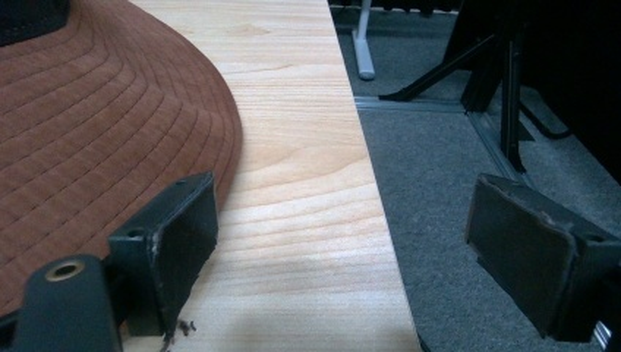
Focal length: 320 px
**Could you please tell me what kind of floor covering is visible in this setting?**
The floor appears to be covered in grey carpet.

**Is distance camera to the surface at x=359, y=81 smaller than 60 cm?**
No

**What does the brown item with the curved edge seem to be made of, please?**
It seems to be made of a brown fabric with rows of stitching.

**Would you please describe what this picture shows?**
Two dark gripper fingers are seen near the edge of a light wood-grain table with a brown, stitched, curved item on it, while a grey floor with black stand legs is visible beyond.

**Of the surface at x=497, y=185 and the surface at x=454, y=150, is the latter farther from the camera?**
Yes

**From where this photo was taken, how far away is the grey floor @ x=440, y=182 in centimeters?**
100

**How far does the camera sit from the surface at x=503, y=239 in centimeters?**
8

